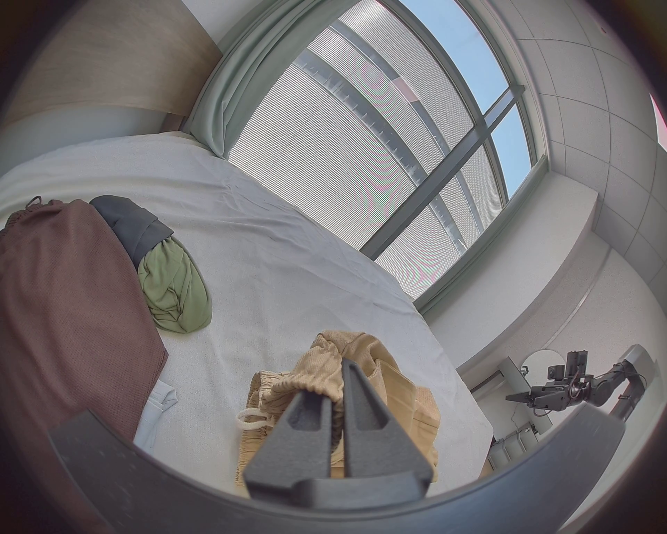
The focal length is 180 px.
In the actual world, the surface at [345, 299] is how far from the surface at [228, 181]? Give it in m. Answer in a sentence.
My estimate is 0.657m.

Out of the surface at [345, 299] and the surface at [391, 216], which one is the farther away? Answer in a sentence.
I'd go with the surface at [391, 216].

At what distance from the camera does the surface at [228, 181] appear? Give it in m. Answer in a sentence.
It's 0.627m away.

Which lies at a shorter distance from the camera: the surface at [310, 155] or the surface at [189, 188]? Answer in a sentence.
The surface at [189, 188] is nearer the lens.

Tell me if the surface at [351, 166] is beyond 2.7m from the camera.
no

